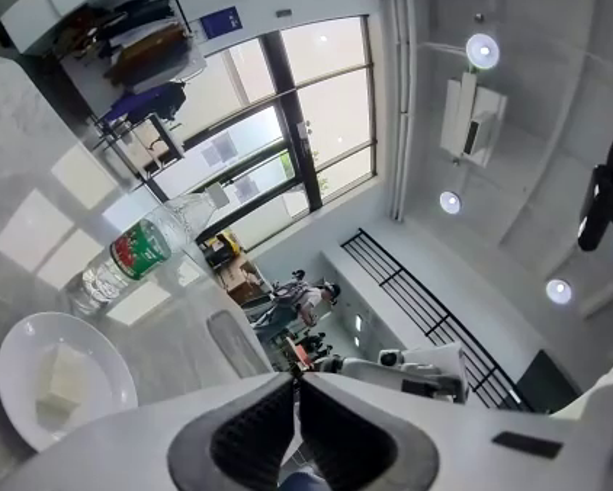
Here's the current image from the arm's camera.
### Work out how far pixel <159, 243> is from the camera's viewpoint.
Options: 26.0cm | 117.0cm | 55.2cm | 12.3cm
26.0cm

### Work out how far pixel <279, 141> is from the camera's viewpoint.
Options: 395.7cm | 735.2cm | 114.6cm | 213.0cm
395.7cm

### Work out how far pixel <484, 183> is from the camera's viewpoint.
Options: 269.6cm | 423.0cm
423.0cm

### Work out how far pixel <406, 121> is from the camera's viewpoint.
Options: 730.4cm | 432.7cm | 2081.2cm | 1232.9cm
432.7cm

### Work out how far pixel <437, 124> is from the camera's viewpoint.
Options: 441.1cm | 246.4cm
441.1cm

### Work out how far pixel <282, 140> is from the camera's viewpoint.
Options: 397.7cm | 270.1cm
397.7cm

